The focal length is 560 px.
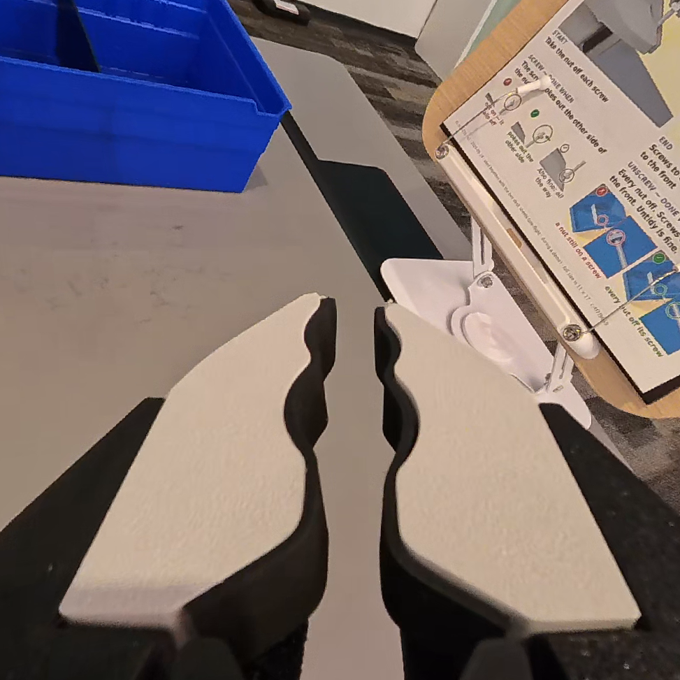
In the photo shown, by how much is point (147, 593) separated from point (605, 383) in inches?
14.08

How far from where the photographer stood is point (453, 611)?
0.07 metres

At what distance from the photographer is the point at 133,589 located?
0.06 metres

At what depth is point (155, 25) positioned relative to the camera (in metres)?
0.58

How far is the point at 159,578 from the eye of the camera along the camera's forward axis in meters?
0.07

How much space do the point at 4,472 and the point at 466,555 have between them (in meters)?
0.31

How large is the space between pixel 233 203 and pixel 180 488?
49.0cm

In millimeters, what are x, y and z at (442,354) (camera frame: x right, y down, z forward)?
(19, 3, 105)

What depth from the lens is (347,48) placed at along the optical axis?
307.8cm

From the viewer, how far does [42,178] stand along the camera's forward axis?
0.46m

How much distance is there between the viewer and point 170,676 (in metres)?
0.06

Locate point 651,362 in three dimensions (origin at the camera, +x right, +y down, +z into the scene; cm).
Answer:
(19.3, 1.4, 34.1)

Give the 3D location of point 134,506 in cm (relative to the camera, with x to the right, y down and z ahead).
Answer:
(-2.7, 2.2, 7.5)

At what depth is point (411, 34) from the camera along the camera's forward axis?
351.3 centimetres

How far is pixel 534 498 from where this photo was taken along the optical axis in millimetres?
75
